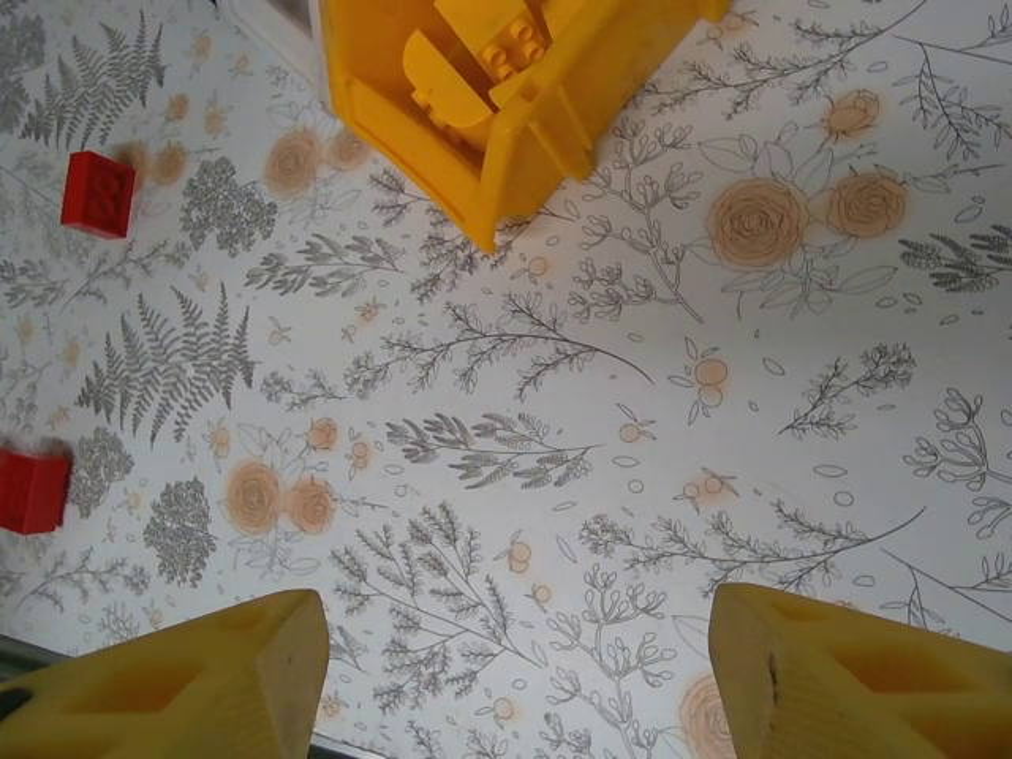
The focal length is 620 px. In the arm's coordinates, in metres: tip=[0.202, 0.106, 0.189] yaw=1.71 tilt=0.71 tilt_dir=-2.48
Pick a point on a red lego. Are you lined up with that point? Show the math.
Red lego: pixel (100, 182)
Going straight down, the gripper lands at: (683, 528)
Error right in the image ~ -0.349 m
Error up in the image ~ 0.214 m
Image right, in the arm's axes = (cos(yaw), sin(yaw)) = (cos(1.71), sin(1.71)) = (-0.139, 0.990)
Image up, in the arm's axes = (-sin(yaw), cos(yaw)) = (-0.990, -0.139)
Move = error right * image right + error up * image up = -0.349 * (-0.139, 0.990) + 0.214 * (-0.990, -0.139) = (-0.163, -0.375) m
New position = tip + move = (0.202, 0.106) + (-0.163, -0.375) = (0.039, -0.269) m
Distance to move = sqrt((-0.163)**2 + (-0.375)**2) = 0.409 m
Lined up (within 0.02 m)? 0.409 >= 0.02, so no
